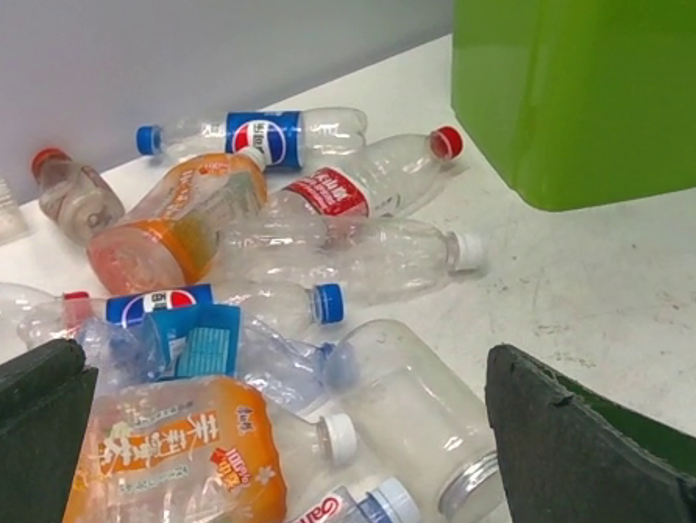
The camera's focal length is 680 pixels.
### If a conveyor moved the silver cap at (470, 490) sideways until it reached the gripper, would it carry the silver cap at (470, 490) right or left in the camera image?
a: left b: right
a

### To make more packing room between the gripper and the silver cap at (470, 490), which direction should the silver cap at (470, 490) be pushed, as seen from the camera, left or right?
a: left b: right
b

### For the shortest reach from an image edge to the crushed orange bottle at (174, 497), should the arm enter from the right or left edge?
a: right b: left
b

